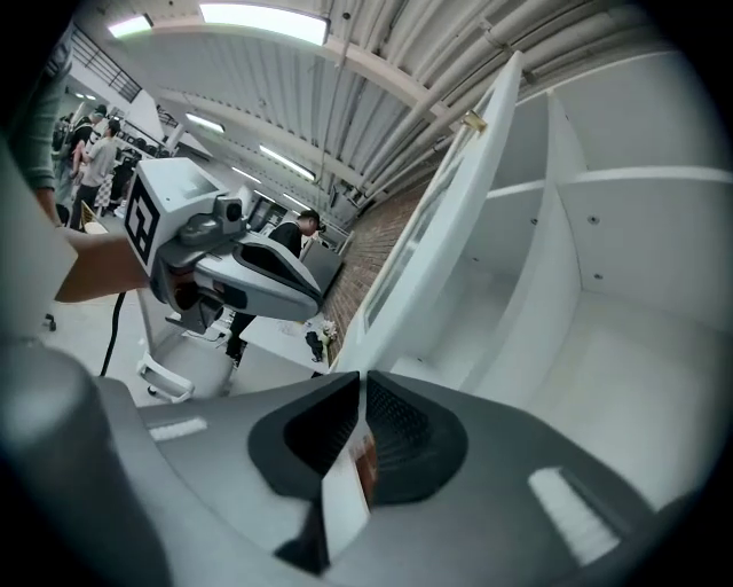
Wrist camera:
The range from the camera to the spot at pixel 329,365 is 1.22 m.
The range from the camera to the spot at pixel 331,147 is 2.21 m.
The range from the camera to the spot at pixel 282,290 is 0.13 m.
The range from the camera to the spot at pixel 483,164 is 0.11 m.
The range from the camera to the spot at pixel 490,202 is 0.20 m.
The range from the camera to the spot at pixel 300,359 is 1.07 m.
